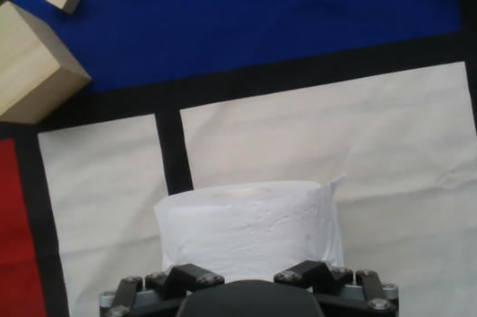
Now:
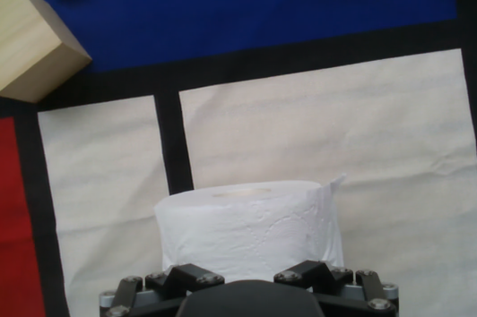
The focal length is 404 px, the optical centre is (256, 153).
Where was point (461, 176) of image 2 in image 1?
[466, 191]
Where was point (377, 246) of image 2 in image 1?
[383, 262]
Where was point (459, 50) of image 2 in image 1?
[463, 63]
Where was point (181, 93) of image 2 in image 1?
[182, 111]
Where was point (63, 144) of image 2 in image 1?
[64, 165]
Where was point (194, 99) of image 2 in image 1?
[195, 117]
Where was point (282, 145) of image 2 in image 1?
[285, 162]
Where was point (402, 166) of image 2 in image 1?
[406, 181]
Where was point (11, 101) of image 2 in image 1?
[10, 124]
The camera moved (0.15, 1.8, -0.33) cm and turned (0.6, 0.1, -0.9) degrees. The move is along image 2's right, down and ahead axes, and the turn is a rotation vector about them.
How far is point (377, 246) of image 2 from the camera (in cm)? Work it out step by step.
Same point in image 1: (383, 262)
Lens distortion: small
With the camera's turn undone = (383, 262) rotated by (-0.6, -0.1, 0.9) degrees = (381, 268)
Disparity in y = 268 - 246 = 22 px
Pixels from centre = 268 - 153 = 115 px
Depth = (focal length · move down - pixels from centre · move ahead) / disparity = (404 · 1.8 - 115 · (-0.33)) / 22 = (727.2 - (-37.95)) / 22 = 765.15 / 22 = 34.8 cm
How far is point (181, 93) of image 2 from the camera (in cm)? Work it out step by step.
Same point in image 1: (182, 111)
Lens distortion: small
With the camera's turn undone = (182, 111) rotated by (-0.6, -0.1, 0.9) degrees = (182, 114)
Disparity in y = 114 - 93 = 21 px
Pixels from centre = 114 - 153 = -39 px
Depth = (focal length · move down - pixels from centre · move ahead) / disparity = (404 · 1.8 - (-39) · (-0.33)) / 21 = (727.2 - 12.87) / 21 = 714.33 / 21 = 34.0 cm
